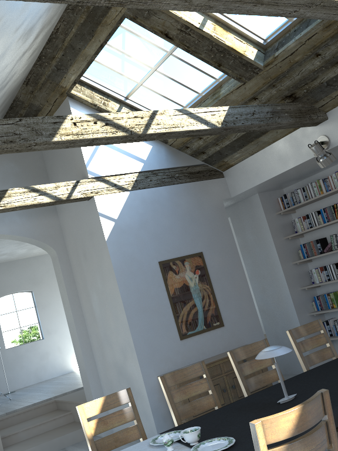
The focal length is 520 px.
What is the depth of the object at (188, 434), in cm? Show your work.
Opposite edges: (179, 435), (200, 435)
True size ≈ 12.3 cm
Size in pixels = 200 - 179 = 21 px
Distance from the camera = focal length * true size / size in pixels = 520 * 12.3 / 21 = 304.6 cm
